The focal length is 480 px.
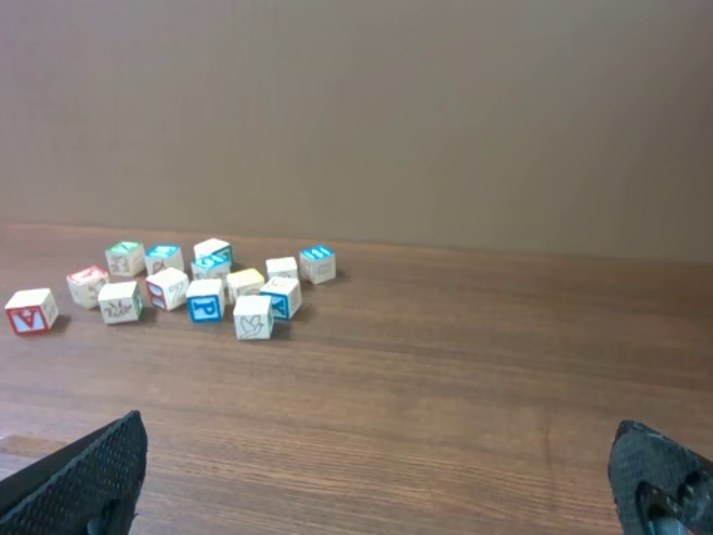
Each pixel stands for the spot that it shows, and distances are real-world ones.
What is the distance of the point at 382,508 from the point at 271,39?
494mm

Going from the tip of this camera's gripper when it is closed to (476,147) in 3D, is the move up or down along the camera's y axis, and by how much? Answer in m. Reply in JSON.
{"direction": "up", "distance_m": 0.175}

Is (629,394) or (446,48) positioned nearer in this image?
(629,394)

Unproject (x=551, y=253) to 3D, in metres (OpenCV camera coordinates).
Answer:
(0.247, -0.018, 0.597)

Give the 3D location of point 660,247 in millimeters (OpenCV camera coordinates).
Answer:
(371, -24, 567)

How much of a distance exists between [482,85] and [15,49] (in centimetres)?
57.3

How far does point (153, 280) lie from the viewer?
0.490 m

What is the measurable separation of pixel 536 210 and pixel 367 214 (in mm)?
210

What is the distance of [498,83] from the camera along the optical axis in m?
0.523

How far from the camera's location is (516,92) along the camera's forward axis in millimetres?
523

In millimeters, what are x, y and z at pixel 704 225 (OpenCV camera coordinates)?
(412, -50, 546)

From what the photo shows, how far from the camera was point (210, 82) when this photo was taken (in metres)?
0.584

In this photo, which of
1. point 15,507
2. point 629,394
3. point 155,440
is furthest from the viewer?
point 629,394

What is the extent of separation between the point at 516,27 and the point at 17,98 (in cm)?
62.7

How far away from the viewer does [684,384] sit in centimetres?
37.2

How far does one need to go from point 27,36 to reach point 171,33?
190mm

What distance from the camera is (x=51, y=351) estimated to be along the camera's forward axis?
0.434 meters

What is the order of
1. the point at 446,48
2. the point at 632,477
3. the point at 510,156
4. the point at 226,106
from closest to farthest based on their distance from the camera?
the point at 632,477 < the point at 446,48 < the point at 510,156 < the point at 226,106

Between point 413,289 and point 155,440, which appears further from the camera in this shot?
point 413,289

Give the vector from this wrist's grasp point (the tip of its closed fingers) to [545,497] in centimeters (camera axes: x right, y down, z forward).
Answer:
(11.1, 10.5, 19.2)

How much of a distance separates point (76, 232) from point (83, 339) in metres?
0.297

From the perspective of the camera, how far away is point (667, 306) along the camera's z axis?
1.565 feet

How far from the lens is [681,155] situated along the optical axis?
51.8cm

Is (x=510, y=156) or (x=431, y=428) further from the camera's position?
(x=510, y=156)

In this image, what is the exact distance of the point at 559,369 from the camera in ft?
1.293

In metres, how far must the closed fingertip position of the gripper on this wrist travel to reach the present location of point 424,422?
0.266

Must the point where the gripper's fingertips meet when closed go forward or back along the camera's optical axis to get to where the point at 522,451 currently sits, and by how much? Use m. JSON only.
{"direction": "forward", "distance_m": 0.225}
